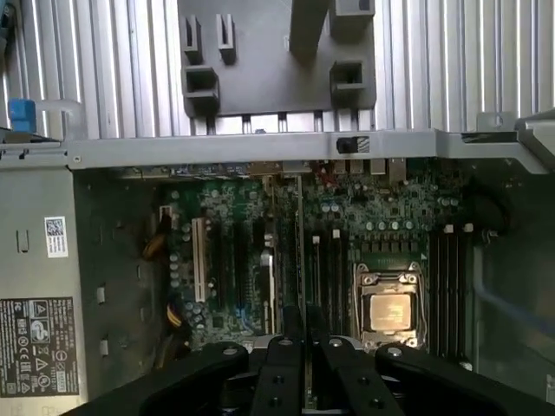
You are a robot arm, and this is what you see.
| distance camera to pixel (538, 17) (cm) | 37 |
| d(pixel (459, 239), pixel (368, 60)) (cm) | 21 |
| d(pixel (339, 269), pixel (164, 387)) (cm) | 29 |
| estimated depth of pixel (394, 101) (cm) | 37 |
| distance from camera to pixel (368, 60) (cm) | 36 |
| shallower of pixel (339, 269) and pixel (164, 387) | pixel (164, 387) |
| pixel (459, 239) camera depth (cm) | 36 |
